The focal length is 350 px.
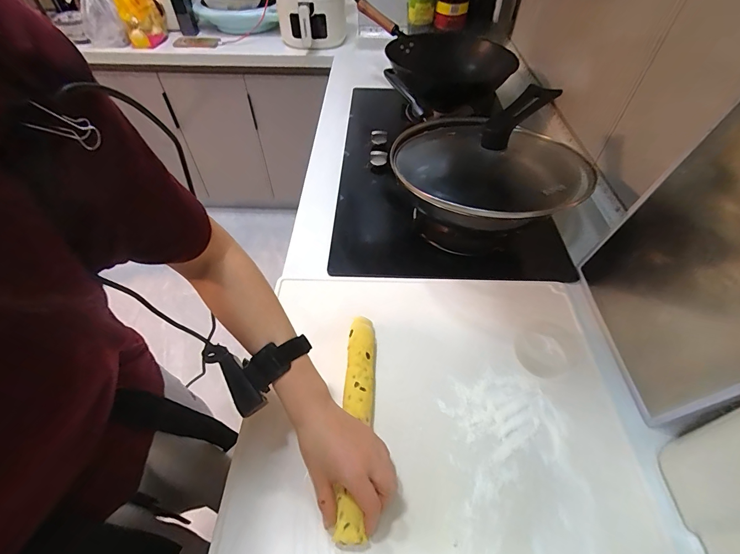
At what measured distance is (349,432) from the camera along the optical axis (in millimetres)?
381

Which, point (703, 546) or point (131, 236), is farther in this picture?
point (703, 546)

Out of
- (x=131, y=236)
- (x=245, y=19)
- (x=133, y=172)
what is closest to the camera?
(x=133, y=172)

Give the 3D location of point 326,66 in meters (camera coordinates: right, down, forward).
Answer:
(-0.142, -0.689, 1.146)

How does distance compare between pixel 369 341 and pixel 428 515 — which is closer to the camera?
pixel 428 515

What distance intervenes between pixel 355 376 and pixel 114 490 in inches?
10.55

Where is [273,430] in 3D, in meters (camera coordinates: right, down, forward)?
(-0.123, 0.196, 0.447)

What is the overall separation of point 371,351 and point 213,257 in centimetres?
24.7

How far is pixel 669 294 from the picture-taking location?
0.62 m

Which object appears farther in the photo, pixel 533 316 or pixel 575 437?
pixel 533 316

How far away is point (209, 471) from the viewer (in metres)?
0.52

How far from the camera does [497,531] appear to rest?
1.270 ft

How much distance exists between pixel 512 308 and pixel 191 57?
137.3cm

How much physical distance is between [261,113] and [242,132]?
0.14 meters

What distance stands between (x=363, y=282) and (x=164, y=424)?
34.0 cm

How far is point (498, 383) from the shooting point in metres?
0.49

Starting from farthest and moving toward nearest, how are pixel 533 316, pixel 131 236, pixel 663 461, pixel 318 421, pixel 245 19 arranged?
pixel 245 19
pixel 533 316
pixel 663 461
pixel 318 421
pixel 131 236

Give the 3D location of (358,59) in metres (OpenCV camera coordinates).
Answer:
(-0.039, -0.718, 1.154)

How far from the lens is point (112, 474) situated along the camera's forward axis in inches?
12.47

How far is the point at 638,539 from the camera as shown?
0.38 m

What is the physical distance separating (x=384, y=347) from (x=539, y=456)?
24.0 centimetres

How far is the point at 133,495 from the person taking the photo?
0.35 m

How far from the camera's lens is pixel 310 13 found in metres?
1.05
